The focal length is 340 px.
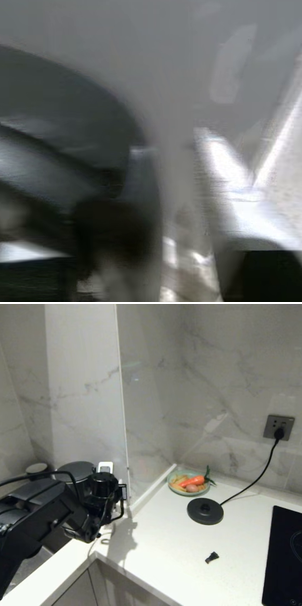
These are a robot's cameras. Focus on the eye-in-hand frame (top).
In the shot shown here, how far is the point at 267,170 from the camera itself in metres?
0.34

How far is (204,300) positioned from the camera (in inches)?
9.81

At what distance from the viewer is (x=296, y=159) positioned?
355mm

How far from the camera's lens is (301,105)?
39.9cm

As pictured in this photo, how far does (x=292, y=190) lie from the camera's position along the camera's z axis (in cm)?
33.0
